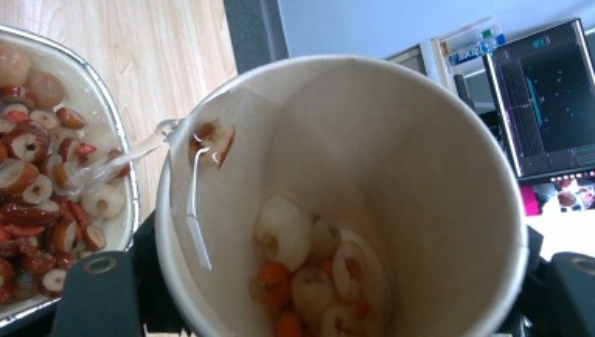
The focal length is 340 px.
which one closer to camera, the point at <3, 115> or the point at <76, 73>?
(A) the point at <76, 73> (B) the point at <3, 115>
(B)
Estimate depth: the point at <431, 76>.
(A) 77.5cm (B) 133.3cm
(B)
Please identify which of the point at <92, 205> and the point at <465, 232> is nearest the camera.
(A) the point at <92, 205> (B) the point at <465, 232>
(B)
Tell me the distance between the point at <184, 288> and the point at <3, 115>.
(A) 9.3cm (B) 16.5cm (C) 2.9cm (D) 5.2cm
(B)
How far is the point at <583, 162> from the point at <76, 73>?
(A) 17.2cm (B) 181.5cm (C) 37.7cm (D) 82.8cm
(B)
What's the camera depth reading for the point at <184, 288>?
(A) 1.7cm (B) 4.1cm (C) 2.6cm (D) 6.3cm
(D)
